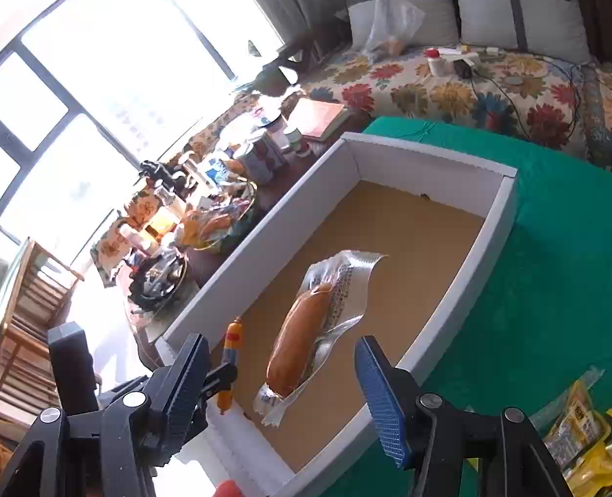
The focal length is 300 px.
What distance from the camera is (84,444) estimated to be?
2.11 inches

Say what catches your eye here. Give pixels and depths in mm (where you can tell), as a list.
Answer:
- box (492, 241): 294 mm
- green tablecloth (576, 256)
- clear-wrapped sausage (299, 340)
- stick (231, 345)

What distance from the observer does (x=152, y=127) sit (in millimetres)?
2572

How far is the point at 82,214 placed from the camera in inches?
94.13

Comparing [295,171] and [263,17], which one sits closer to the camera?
[295,171]

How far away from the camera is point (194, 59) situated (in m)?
2.54

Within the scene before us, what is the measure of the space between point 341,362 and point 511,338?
0.734 ft

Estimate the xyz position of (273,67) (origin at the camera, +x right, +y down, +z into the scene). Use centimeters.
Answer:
(-14.1, -92.2, 133.0)

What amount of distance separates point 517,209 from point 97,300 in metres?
2.64

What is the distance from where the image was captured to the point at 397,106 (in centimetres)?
92.3

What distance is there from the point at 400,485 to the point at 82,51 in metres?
3.28

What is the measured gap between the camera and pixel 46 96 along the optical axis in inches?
65.56

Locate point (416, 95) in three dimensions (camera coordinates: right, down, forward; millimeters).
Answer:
(365, -496, 843)

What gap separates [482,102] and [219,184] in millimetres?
809

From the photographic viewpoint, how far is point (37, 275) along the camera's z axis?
1.94m

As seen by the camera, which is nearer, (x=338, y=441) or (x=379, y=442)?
(x=338, y=441)

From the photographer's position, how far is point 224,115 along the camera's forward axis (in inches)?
47.76

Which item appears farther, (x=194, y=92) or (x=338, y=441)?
(x=194, y=92)
